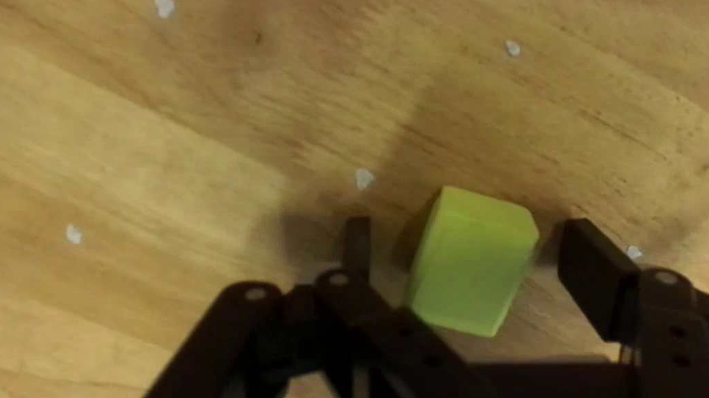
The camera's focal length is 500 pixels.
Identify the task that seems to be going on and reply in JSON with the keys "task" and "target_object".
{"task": "picking up or placing a block with the gripper", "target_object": "yellow-green block"}
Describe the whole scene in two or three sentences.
A black robotic gripper is positioned over a wooden surface, with a yellow-green block between its fingers. A few small whitish flecks are scattered across the wood, and soft shadows fall around the block and gripper.
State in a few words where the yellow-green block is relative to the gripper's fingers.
Between the gripper's black fingers.
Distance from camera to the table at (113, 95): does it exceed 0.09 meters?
Yes
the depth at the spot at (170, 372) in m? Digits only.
0.091
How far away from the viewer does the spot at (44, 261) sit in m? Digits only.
0.167
